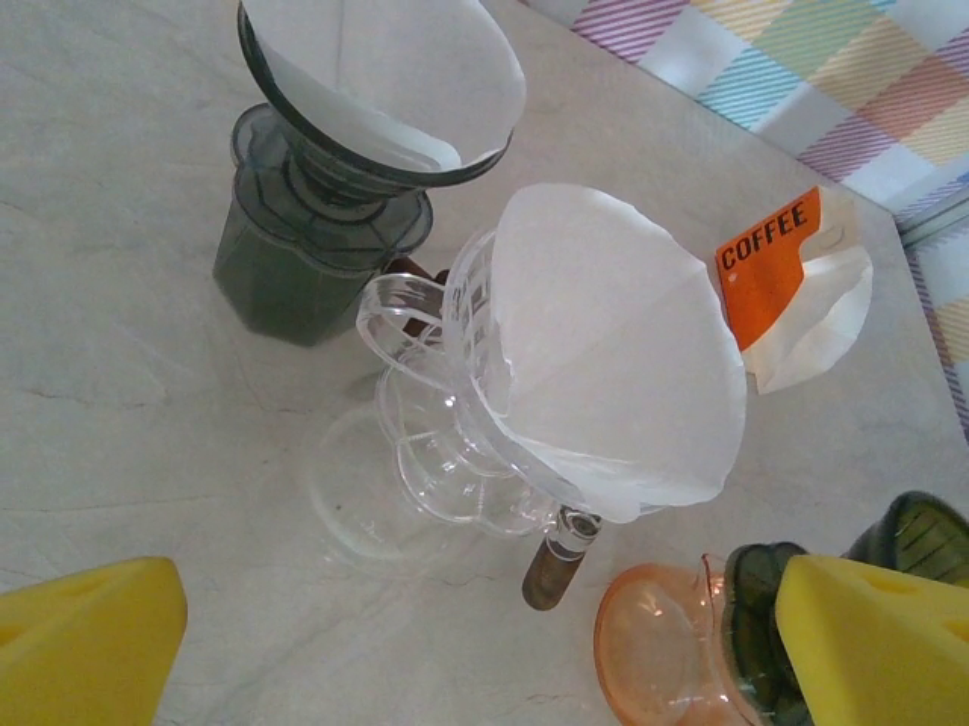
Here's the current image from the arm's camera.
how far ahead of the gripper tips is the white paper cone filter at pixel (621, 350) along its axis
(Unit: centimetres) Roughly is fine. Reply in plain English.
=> Looking down the gripper's axis, the fingertips are behind the white paper cone filter at pixel (621, 350) by 11 cm.
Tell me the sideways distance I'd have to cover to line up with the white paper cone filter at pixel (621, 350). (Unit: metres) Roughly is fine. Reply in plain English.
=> The left-right offset of the white paper cone filter at pixel (621, 350) with respect to the end effector is 0.05 m right.
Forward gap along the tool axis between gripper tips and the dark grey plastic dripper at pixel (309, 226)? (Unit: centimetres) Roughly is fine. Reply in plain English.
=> In the gripper's forward direction, the gap from the tips to the dark grey plastic dripper at pixel (309, 226) measures 19 cm.
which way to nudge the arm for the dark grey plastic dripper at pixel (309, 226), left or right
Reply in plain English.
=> To line up with the dark grey plastic dripper at pixel (309, 226), the gripper must shift left.
